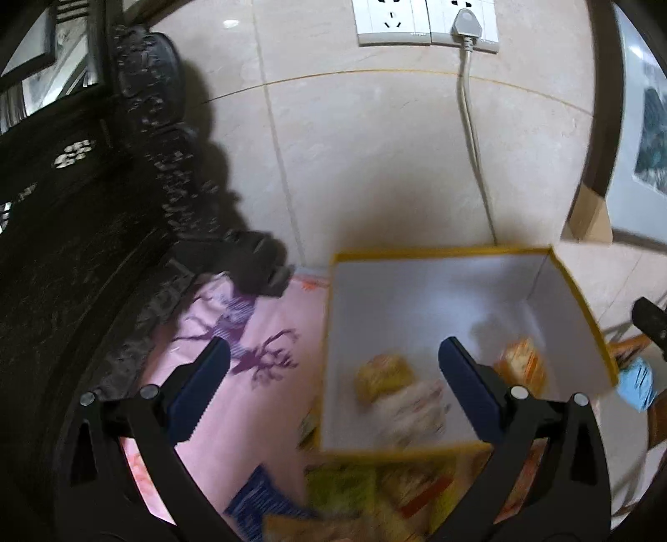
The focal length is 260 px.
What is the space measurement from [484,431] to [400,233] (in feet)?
1.155

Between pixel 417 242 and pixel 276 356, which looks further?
pixel 417 242

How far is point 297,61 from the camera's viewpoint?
0.244 m

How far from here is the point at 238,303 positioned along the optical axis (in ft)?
1.400

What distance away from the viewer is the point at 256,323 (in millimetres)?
392

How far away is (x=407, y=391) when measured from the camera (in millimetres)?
238

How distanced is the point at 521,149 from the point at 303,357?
419mm

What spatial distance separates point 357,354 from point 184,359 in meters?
0.277

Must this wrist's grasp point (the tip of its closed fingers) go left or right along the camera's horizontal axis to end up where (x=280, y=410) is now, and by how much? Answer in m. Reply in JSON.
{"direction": "left", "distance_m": 0.066}

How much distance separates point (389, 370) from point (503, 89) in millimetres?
373

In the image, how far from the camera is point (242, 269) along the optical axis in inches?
15.74

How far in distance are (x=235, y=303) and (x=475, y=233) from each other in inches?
16.49

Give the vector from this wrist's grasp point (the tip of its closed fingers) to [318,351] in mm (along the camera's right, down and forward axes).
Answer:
(-20, 87, 215)

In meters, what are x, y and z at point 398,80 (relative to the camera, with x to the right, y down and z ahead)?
(0.078, -0.219, 0.240)

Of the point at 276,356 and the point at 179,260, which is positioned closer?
the point at 276,356

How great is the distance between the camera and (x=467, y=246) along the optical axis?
376 mm

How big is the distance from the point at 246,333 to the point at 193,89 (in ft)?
1.303

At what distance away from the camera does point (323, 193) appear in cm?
37.5

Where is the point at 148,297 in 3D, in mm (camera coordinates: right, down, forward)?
(-292, 51, 329)

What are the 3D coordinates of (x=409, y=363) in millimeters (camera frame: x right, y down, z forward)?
(102, 130, 310)

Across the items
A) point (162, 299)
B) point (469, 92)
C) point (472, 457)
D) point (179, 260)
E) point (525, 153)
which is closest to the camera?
point (472, 457)

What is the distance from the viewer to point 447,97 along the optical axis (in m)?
0.238

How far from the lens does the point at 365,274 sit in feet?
1.087

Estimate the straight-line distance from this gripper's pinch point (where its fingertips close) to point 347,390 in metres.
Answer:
0.192

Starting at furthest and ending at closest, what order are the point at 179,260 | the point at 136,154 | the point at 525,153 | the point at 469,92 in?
the point at 179,260
the point at 136,154
the point at 525,153
the point at 469,92

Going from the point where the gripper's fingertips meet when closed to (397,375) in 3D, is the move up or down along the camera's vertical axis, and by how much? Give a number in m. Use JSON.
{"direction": "down", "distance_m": 0.093}

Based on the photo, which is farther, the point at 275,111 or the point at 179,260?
the point at 179,260
